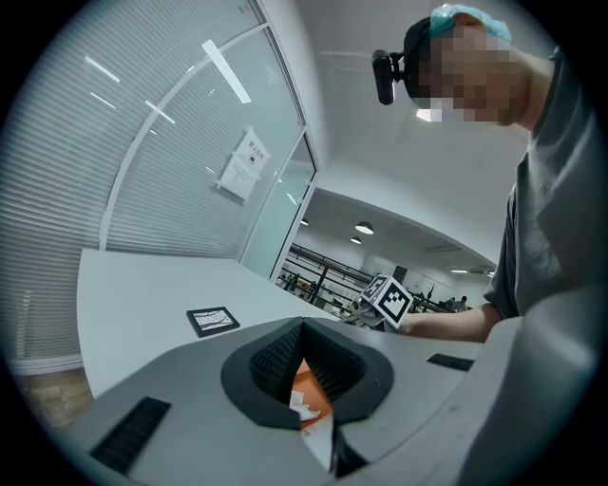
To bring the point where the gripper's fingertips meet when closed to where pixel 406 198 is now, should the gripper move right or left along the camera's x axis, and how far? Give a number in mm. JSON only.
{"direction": "right", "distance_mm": 1675}

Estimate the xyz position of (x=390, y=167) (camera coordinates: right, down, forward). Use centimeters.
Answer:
(153.6, -137.2, 217.4)

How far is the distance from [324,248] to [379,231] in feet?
6.576

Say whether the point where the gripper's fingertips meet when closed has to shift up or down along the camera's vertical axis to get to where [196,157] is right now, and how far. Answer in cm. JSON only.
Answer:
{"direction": "up", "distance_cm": 53.5}

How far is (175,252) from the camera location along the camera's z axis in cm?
69.7

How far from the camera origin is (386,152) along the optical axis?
221.8cm

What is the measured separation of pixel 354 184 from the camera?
2290 millimetres

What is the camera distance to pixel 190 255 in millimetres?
811

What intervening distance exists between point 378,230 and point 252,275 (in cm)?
469.9

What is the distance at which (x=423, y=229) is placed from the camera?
6.770ft

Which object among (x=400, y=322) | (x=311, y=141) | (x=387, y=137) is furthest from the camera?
(x=387, y=137)

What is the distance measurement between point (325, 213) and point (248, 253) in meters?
3.839

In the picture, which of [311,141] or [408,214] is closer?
[311,141]

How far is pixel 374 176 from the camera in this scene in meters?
2.227

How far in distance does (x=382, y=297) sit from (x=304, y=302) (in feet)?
2.574

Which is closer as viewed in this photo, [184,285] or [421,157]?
[184,285]

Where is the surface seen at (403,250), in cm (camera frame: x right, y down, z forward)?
(344.3, 22.4, 447.2)

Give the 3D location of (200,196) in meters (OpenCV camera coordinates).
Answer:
(-0.641, -0.289, 0.747)

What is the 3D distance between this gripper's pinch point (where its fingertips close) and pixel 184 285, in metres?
0.667

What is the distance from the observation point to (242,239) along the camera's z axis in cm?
127.3

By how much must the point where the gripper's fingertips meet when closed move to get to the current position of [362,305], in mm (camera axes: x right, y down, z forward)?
(103, 66, 145)

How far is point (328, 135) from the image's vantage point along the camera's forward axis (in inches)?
78.10

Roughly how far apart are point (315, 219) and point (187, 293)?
470.5cm

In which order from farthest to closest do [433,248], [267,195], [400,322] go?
[433,248]
[267,195]
[400,322]

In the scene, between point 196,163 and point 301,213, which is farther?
point 301,213

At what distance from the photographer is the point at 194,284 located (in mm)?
545

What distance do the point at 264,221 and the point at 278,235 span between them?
1.701 feet
